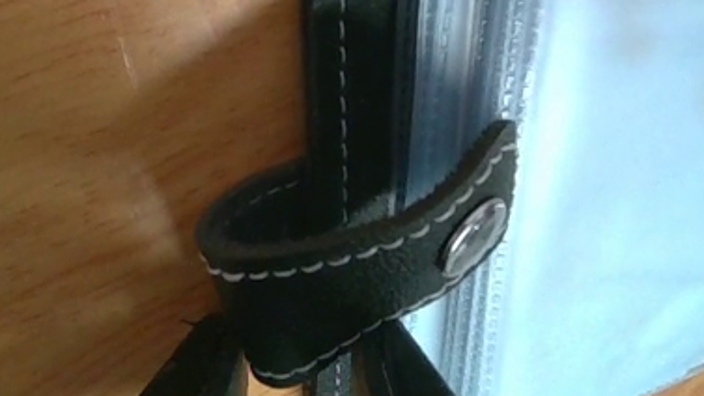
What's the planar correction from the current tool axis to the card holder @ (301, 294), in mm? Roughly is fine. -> right by 0 millimeters / up by 22 millimeters
